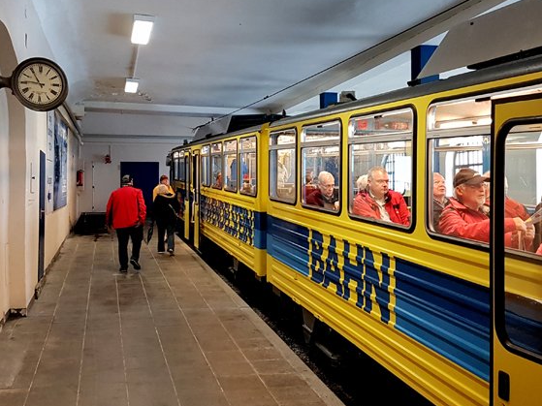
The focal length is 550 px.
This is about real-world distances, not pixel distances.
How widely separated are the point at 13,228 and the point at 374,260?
3879mm

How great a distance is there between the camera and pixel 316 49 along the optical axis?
346 inches

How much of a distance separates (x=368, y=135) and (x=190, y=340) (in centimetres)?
273

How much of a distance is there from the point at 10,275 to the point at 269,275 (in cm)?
289

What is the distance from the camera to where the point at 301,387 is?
4.32 metres

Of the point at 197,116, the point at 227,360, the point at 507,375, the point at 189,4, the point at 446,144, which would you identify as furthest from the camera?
the point at 197,116

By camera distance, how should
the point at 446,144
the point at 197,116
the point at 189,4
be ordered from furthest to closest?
the point at 197,116 > the point at 189,4 > the point at 446,144

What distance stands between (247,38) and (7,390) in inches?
223

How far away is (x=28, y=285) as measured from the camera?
247 inches

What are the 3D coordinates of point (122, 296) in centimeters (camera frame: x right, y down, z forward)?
(-193, 122, 729)

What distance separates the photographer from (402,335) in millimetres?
3652

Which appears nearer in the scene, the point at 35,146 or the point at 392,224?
the point at 392,224

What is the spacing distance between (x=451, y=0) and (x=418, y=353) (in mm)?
4335

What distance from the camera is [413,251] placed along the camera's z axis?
3513 mm

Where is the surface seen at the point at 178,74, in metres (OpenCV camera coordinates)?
(-1.82, -2.55, 10.77)

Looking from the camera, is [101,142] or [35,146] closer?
[35,146]

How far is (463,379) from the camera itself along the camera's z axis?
303 centimetres

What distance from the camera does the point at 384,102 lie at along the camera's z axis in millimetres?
3845

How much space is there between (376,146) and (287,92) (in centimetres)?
974

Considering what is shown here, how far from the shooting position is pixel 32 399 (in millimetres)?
4030

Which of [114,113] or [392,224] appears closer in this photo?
[392,224]

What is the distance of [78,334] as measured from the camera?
18.4 feet

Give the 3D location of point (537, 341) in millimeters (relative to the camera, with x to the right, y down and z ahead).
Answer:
(1114, 576, 2343)
